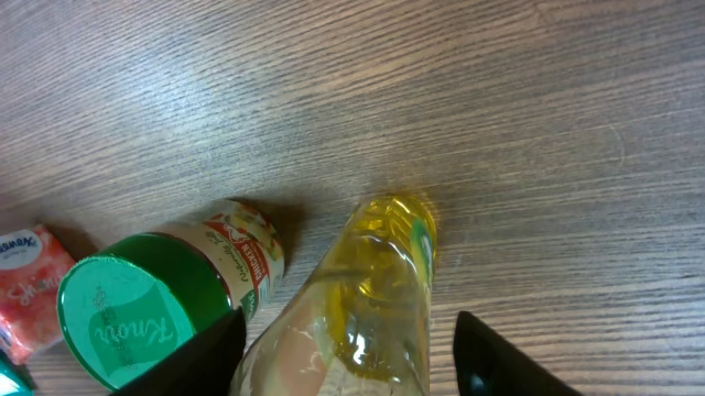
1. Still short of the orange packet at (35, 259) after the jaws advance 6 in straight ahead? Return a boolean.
false
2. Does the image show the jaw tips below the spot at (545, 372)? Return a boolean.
false
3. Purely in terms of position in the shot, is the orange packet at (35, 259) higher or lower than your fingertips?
higher
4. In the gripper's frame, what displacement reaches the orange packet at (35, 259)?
left: 20.4 cm; down: 6.1 cm; forward: 11.9 cm
